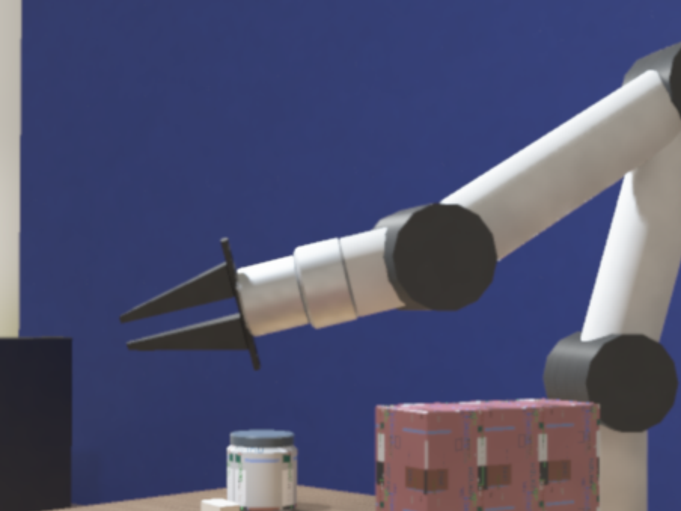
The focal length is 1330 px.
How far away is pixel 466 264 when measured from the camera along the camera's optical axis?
1.13 metres

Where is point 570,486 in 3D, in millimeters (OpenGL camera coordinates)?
(161, -162, -939)

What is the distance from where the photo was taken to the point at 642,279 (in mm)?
1272

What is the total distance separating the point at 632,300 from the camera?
1270 millimetres

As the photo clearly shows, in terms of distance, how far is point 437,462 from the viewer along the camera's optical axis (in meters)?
0.88

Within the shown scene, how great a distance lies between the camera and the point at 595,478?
3.125ft

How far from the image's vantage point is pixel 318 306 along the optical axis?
114.9cm

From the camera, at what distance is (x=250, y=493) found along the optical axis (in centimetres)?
165.9

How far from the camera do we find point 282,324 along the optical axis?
1166 mm

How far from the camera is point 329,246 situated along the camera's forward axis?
3.812 ft

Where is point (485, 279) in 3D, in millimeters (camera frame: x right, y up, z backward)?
(123, -21, -1137)

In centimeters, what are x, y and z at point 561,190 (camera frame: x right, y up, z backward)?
(19.8, 5.8, -120.7)
